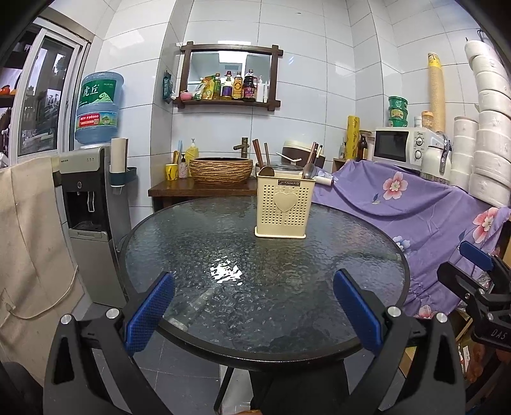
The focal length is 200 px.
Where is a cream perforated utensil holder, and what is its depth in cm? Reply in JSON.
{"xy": [284, 196], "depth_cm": 46.3}
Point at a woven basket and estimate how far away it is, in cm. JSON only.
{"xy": [211, 170], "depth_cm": 100.0}
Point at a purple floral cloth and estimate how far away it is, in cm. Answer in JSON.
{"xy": [359, 192], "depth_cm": 100.3}
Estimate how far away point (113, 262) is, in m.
0.81
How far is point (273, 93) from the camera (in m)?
1.25
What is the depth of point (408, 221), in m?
0.68
